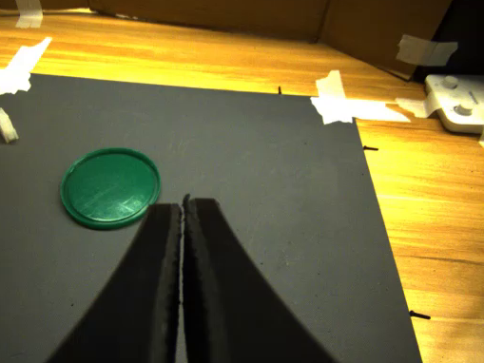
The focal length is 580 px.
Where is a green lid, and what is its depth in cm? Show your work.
Pixel: (109, 188)
Opposite edges: (60, 188), (160, 188)
Apparent size = 160 − 60 = 100 px
Real size ≈ 7.3 cm
Depth = focal length × real size ÷ apparent size = 580 × 7.3 ÷ 100 = 42.3 cm
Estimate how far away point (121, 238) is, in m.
0.394
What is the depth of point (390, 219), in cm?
42.2
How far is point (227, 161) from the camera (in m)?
0.463
